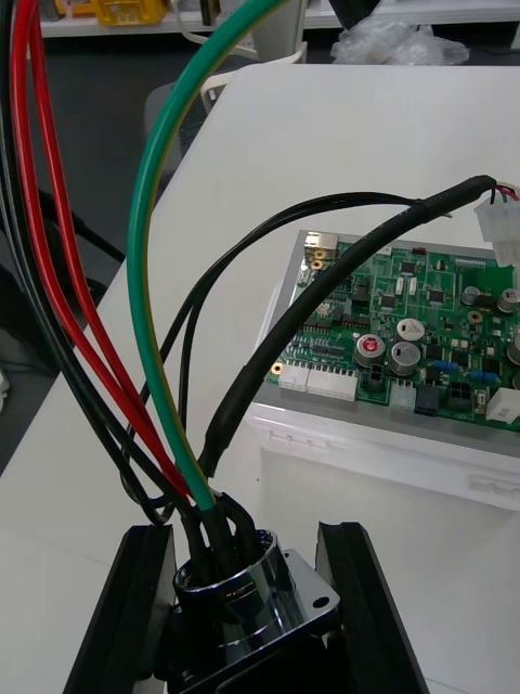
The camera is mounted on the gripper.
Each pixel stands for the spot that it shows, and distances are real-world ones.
direct distance the spot at x=349, y=103–the spot at x=336, y=514:
66.7 centimeters
proximity winner the spot at x=276, y=100 vs the spot at x=360, y=346:
The spot at x=360, y=346
greater camera distance (the spot at x=434, y=602, the spot at x=473, y=415):
The spot at x=434, y=602
